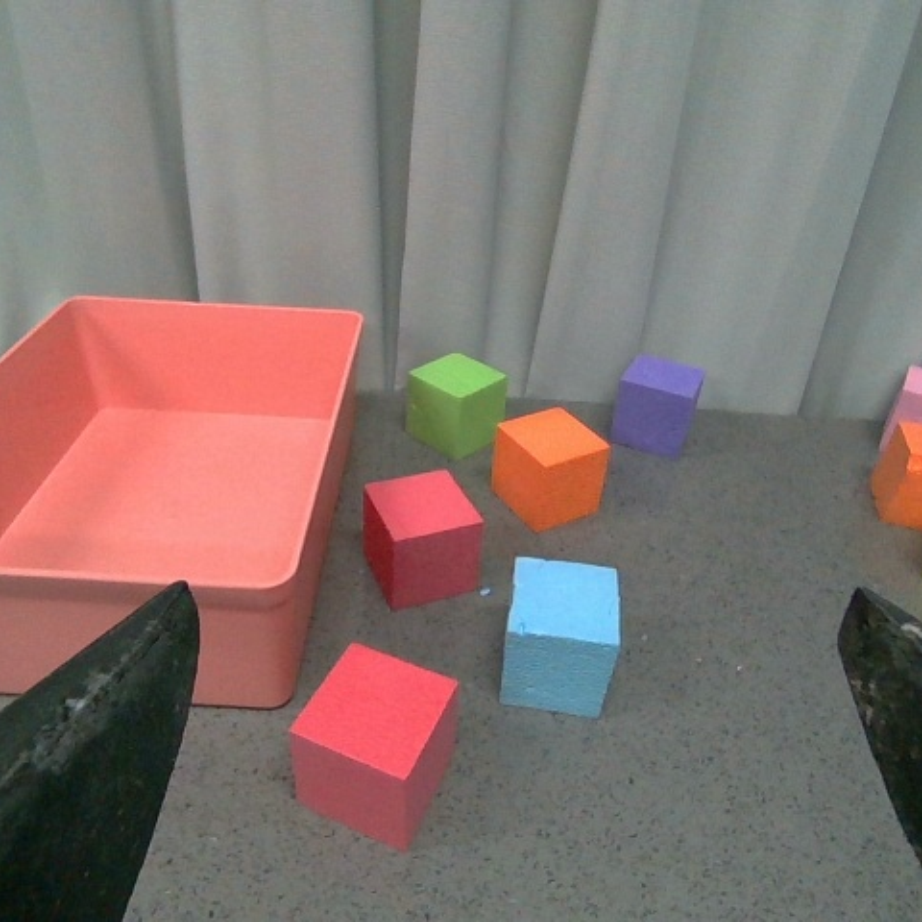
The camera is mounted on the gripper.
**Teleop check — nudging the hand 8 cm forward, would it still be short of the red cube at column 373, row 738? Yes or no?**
yes

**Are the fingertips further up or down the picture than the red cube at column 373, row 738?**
up

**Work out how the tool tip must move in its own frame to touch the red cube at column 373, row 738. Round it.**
4 cm to the left, then 21 cm down, then 16 cm forward

